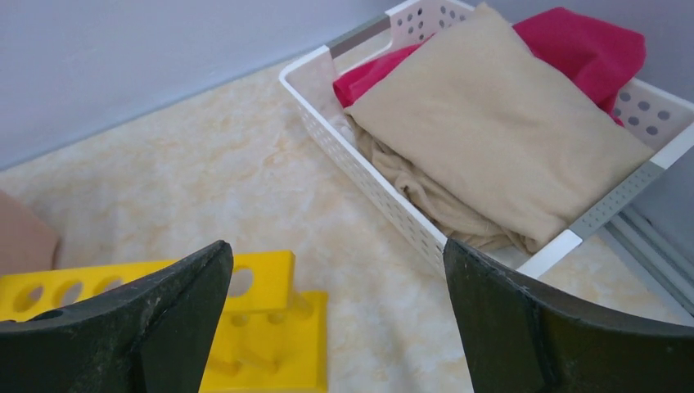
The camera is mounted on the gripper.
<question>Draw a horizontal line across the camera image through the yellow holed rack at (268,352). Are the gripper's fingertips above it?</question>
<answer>Yes.</answer>
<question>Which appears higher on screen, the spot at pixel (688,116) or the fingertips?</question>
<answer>The spot at pixel (688,116).</answer>
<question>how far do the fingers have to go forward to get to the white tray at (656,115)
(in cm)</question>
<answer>Roughly 13.8 cm.</answer>
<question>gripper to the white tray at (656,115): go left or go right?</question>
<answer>Right.</answer>
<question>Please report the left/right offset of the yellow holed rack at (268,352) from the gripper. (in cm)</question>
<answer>Left: 5.7 cm.</answer>
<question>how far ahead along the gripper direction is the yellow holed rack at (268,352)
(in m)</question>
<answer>Roughly 0.006 m.</answer>
